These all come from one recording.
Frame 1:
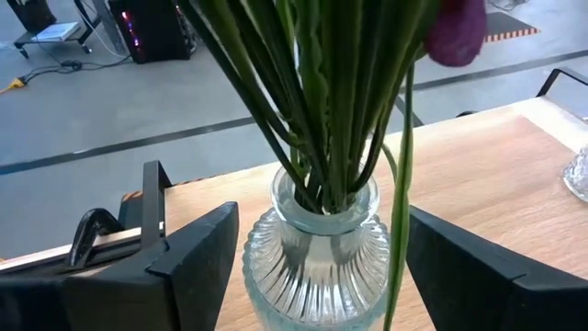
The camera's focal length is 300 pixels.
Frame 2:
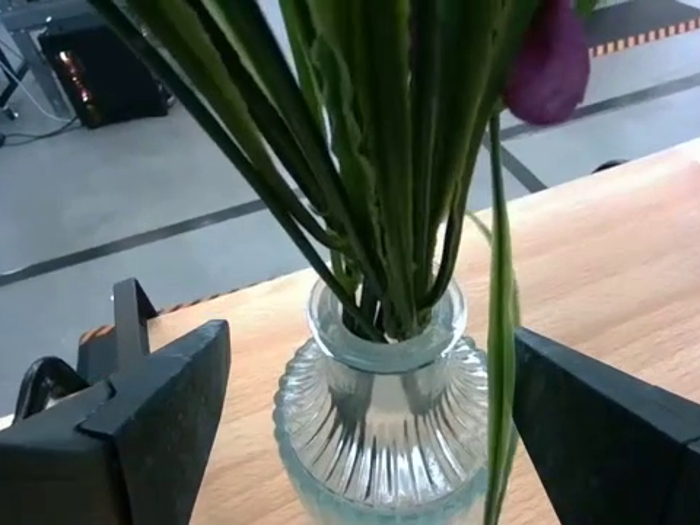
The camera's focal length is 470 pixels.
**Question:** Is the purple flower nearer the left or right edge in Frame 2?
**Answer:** right

